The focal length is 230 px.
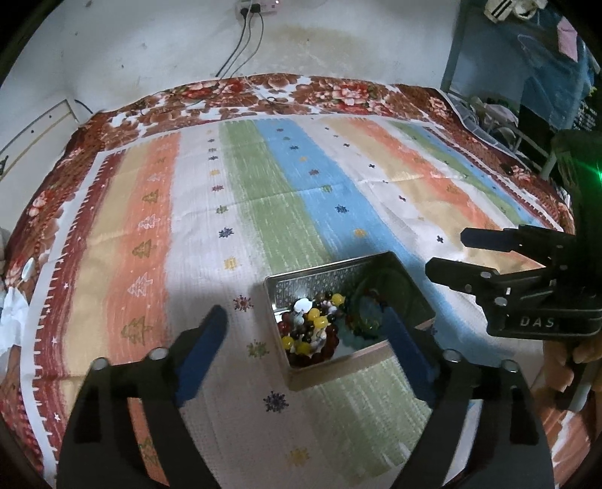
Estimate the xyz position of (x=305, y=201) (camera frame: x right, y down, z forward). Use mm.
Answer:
(1, -79, 386)

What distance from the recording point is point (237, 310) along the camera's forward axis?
24.7cm

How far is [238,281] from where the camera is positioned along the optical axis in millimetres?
273

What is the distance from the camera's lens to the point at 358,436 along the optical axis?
0.518 feet

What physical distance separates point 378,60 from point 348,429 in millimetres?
1430

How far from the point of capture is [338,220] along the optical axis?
14.31 inches

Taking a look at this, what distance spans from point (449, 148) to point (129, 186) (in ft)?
3.417

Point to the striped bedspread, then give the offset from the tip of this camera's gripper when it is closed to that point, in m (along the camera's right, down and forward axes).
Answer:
(286, 181), offset (-0.035, -0.162, 0.293)

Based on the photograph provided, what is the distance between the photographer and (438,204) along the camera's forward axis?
0.428m

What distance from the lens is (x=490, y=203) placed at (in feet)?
1.553

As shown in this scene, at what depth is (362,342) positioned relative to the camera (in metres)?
0.233

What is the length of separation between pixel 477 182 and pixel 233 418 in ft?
2.605

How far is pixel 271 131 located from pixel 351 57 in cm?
78.3

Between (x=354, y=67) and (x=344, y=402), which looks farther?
(x=354, y=67)

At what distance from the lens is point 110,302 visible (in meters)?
0.218

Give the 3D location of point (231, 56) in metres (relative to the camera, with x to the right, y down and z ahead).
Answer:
(-0.334, -0.865, 0.733)

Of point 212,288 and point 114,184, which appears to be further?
point 114,184

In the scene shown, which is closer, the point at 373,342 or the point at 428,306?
the point at 428,306
